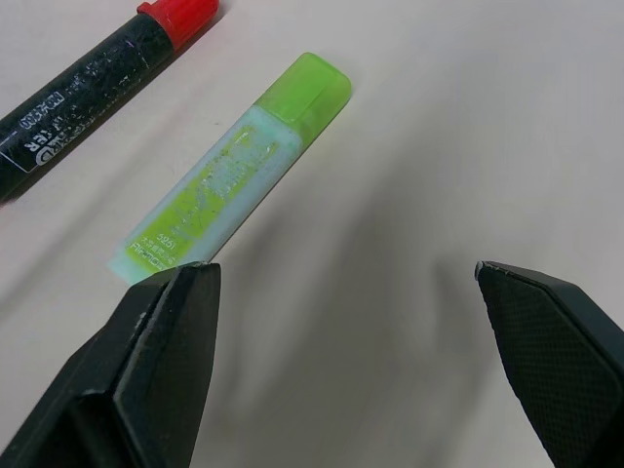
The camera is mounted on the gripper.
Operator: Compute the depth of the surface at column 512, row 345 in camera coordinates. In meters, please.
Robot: Roughly 0.086 meters.
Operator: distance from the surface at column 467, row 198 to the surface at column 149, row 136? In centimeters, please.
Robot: Roughly 12.0 centimeters.
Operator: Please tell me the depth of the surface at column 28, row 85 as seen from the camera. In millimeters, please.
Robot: Roughly 143 millimeters.
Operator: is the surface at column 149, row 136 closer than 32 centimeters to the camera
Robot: Yes.
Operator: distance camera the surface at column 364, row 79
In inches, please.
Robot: Roughly 6.2 inches.
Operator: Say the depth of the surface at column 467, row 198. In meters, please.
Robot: Roughly 0.144 meters.
